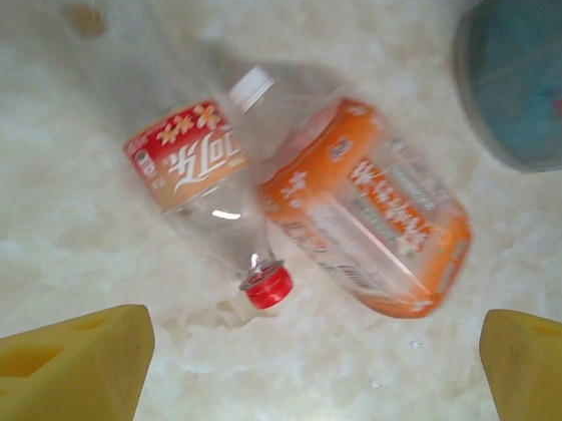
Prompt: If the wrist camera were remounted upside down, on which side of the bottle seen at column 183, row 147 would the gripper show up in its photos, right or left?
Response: left

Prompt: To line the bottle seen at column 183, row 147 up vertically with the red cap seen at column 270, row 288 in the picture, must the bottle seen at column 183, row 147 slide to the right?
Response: yes

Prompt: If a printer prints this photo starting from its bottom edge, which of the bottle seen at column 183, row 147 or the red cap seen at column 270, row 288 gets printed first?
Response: the red cap

